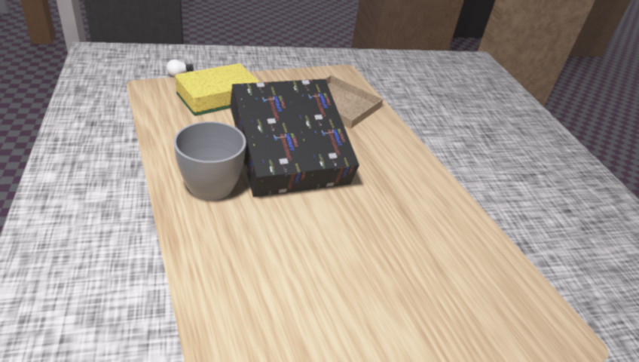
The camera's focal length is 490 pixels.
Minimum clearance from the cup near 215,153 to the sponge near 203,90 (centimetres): 12.4
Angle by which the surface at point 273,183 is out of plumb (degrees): 16
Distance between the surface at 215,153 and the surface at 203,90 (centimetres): 14.7
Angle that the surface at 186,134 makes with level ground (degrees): 87
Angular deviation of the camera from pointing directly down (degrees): 51
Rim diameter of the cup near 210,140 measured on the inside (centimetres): 7.8
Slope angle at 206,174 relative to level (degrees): 85
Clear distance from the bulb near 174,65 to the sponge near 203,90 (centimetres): 4.0
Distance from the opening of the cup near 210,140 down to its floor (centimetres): 6.8
